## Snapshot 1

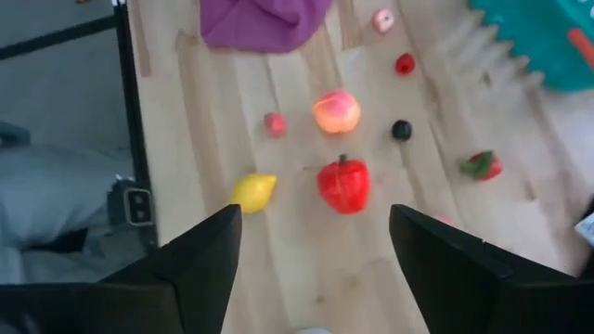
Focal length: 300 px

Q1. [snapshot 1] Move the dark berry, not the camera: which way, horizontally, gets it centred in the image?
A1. Left.

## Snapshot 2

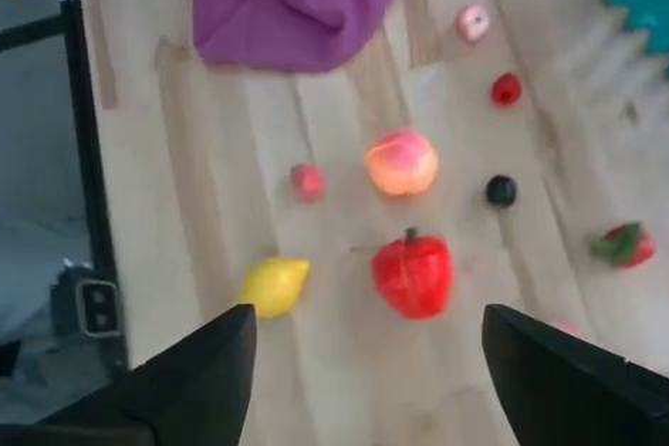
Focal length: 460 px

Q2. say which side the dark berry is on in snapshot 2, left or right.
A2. Right.

